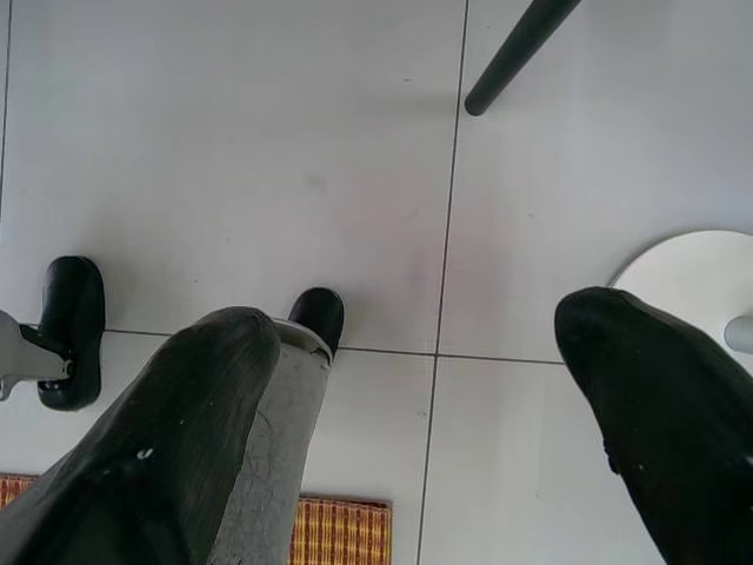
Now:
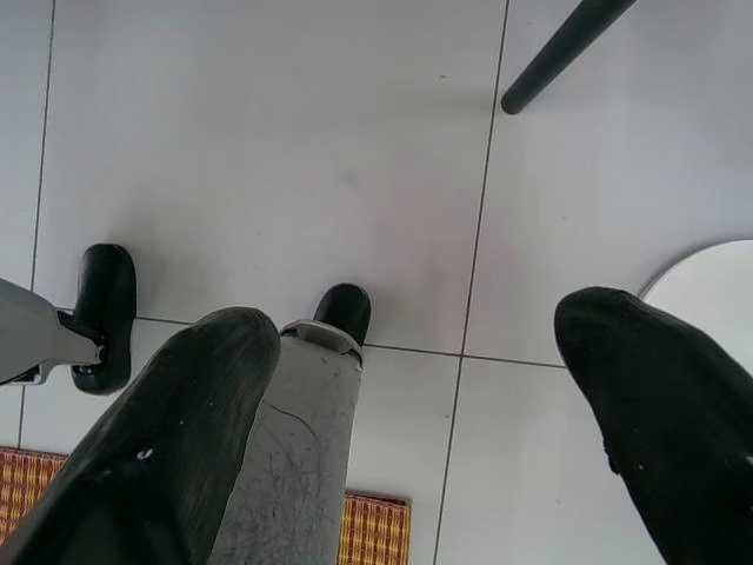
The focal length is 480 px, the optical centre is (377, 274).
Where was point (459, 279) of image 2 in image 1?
[430, 279]
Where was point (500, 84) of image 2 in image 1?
[463, 86]
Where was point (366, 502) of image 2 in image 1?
[346, 506]
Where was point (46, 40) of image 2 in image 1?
[2, 50]
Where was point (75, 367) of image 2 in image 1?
[41, 383]
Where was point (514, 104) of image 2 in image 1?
[477, 105]
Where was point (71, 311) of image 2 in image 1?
[35, 326]
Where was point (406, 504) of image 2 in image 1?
[387, 506]
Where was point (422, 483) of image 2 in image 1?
[402, 484]
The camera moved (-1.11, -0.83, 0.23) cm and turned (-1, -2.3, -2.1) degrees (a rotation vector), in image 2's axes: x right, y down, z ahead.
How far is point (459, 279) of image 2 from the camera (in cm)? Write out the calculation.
Match in image 1: (430, 279)
Lens distortion: small
Corrected for the turn = (430, 279) rotated by (1, 2.3, 2.1) degrees = (450, 273)
Parallax in x = 450 - 459 = -9 px, too small to triangulate
Depth: about 62.4 cm
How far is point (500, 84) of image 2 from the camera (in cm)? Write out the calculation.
Match in image 1: (463, 86)
Lens distortion: small
Corrected for the turn = (463, 86) rotated by (1, 2.3, 2.1) degrees = (491, 78)
Parallax in x = 491 - 500 = -9 px, too small to triangulate
Depth: about 61.3 cm
